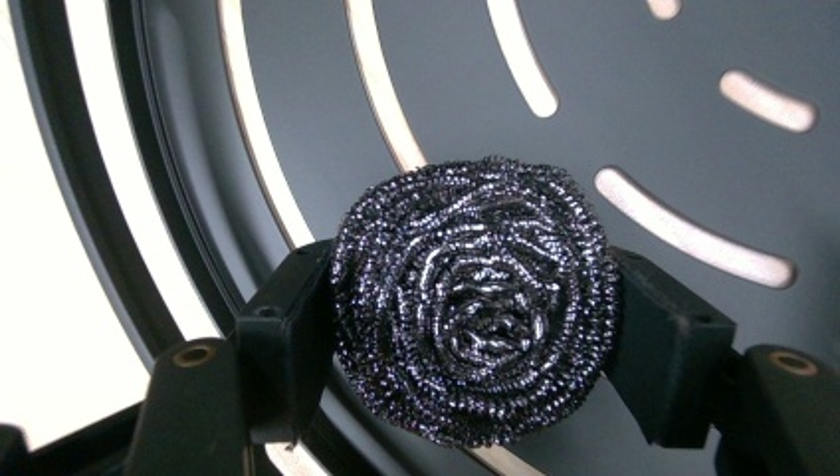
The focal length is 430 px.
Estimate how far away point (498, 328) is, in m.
0.07
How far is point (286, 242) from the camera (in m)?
0.13
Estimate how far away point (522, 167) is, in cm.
7.1
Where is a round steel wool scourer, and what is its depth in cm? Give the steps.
Pixel: (474, 272)
Edge pixels: (337, 316), (617, 288)
Span in the image = √((617 - 337)² + (316 - 288)²) = 281 px
Physical span ≈ 4.7 cm
Distance from the camera = focal length × physical span / span in the image = 430 × 4.7 / 281 = 7.2 cm
